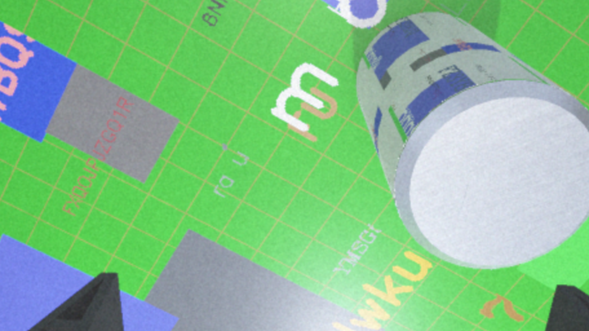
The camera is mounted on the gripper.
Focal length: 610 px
Out of the can at pixel <477, 144> and pixel <340, 73>, which is closer to the end effector? The can at pixel <477, 144>.
